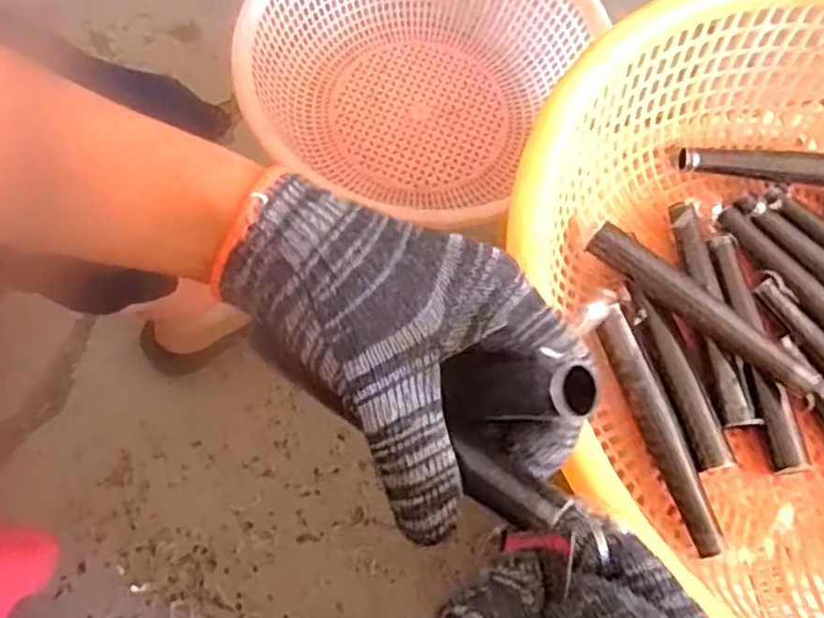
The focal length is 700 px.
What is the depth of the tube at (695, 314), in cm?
43.0
